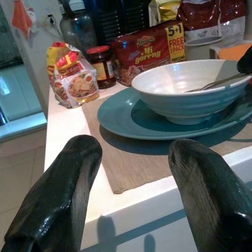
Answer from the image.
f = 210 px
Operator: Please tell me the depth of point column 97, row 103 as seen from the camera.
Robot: 480 millimeters
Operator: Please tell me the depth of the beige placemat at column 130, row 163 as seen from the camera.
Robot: 261 millimeters
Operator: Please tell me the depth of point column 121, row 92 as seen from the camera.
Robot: 402 millimeters
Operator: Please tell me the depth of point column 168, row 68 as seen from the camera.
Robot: 365 millimeters
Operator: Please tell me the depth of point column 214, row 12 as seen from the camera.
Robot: 525 millimeters
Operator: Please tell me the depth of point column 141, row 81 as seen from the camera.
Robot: 328 millimeters
